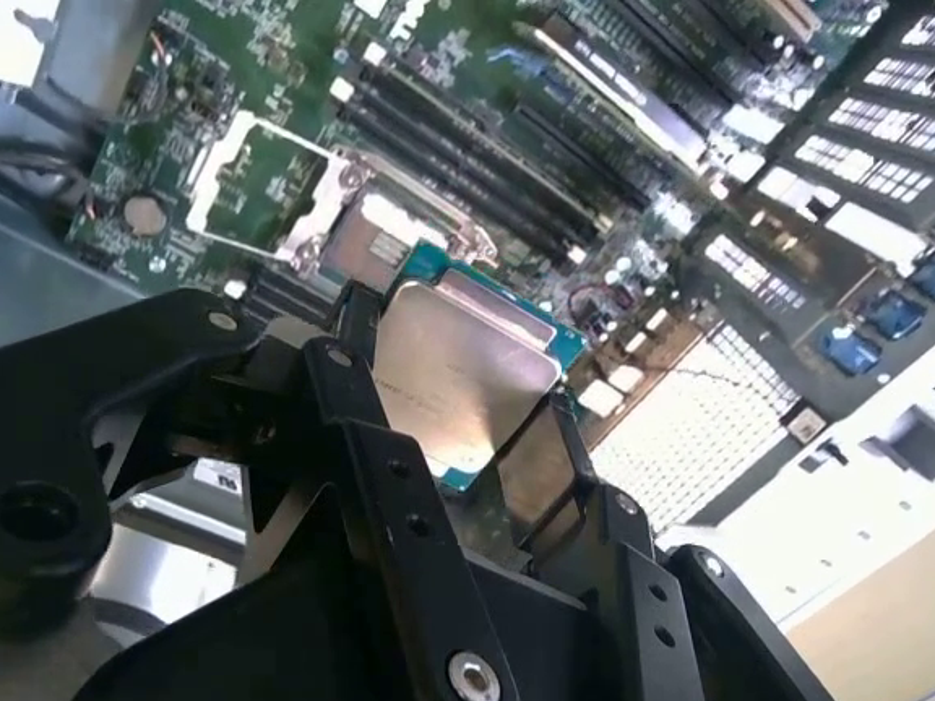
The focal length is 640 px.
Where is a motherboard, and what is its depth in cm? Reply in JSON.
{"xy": [299, 141], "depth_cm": 29.0}
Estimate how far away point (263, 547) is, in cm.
9.8
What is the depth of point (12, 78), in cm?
21.9
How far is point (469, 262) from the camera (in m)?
0.348
